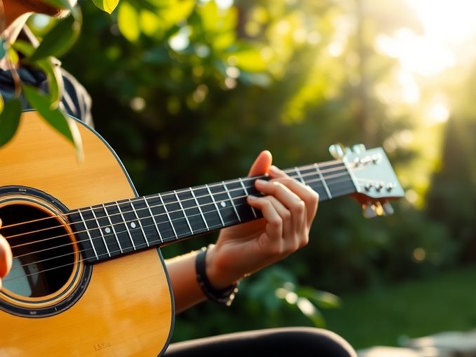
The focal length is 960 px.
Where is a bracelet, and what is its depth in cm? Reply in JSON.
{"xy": [206, 284], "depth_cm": 109.7}
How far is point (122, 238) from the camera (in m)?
0.93
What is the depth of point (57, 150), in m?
0.93
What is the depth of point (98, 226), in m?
0.92
